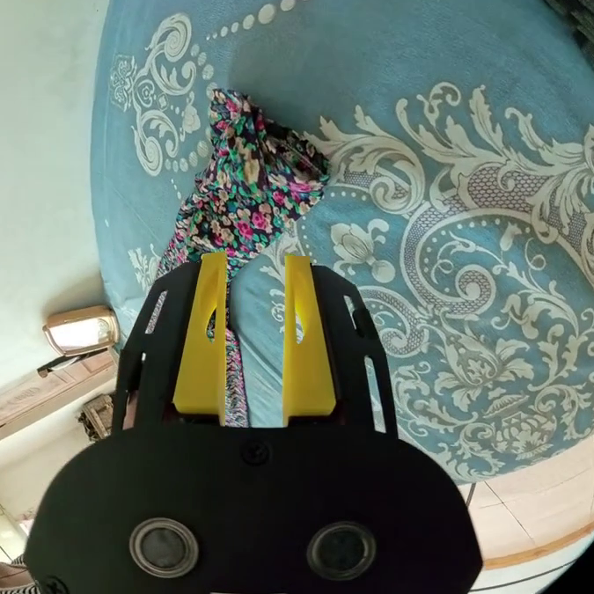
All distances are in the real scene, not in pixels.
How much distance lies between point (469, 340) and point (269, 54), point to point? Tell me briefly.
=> 253mm or so.
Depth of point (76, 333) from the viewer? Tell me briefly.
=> Its depth is about 788mm.
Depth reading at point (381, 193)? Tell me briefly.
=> Roughly 144mm.
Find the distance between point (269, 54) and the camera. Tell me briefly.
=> Point (269, 54) sits about 128mm away.
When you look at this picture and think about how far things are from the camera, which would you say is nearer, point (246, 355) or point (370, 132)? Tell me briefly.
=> The closer one is point (370, 132).
